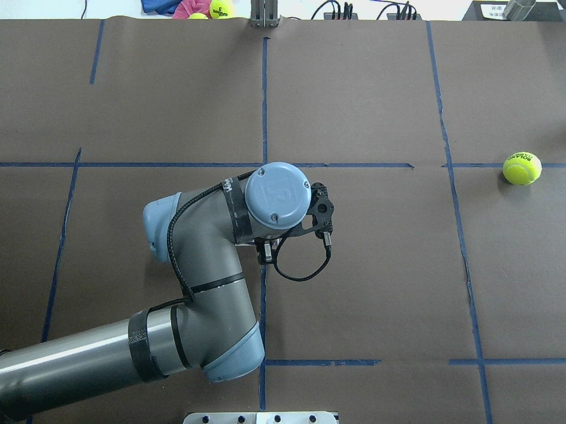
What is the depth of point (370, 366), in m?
0.757
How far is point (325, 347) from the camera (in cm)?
76.5
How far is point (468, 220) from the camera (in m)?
0.855
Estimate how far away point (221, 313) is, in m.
0.475
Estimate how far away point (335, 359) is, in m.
0.761
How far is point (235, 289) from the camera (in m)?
0.488
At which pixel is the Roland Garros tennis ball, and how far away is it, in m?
(520, 168), 0.836 m
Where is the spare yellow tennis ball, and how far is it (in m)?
(219, 9), 1.121 m
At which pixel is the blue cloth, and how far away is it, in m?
(150, 7), 1.174 m
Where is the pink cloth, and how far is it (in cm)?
(186, 8), 115.8 cm
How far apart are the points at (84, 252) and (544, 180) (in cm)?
96.4
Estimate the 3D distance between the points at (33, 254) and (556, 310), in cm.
101.5
